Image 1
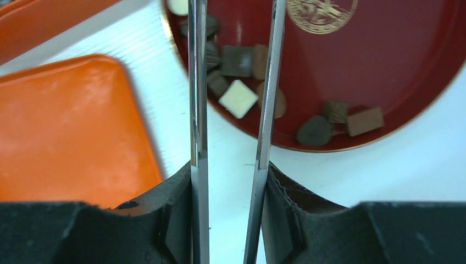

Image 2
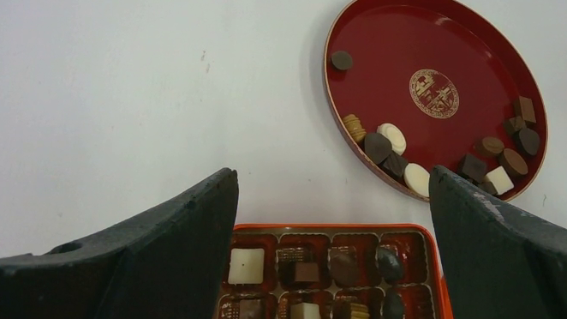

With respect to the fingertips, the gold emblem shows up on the right side of the frame.
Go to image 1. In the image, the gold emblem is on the right.
